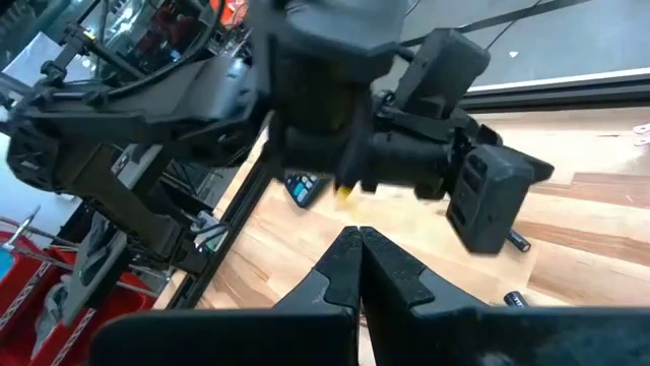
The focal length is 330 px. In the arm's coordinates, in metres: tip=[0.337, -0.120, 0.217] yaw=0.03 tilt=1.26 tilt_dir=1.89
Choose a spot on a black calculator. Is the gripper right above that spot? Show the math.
Black calculator: at (306, 184)
Where the gripper would land: below the image
Error right in the image: about -0.239 m
Error up in the image: about 0.326 m
Image right, in the arm's axes = (cos(yaw), sin(yaw)) = (cos(0.03), sin(0.03)) = (1.000, 0.030)
Image up, in the arm's axes = (-sin(yaw), cos(yaw)) = (-0.030, 1.000)
Move = error right * image right + error up * image up = -0.239 * (1.000, 0.030) + 0.326 * (-0.030, 1.000) = (-0.249, 0.319) m
Target = tip + move = (0.337, -0.120) + (-0.249, 0.319) = (0.088, 0.199) m
Distance to move = sqrt((-0.249)^2 + 0.319^2) = 0.405 m
Lined up (within 0.02 m)? 0.405 >= 0.02, so no
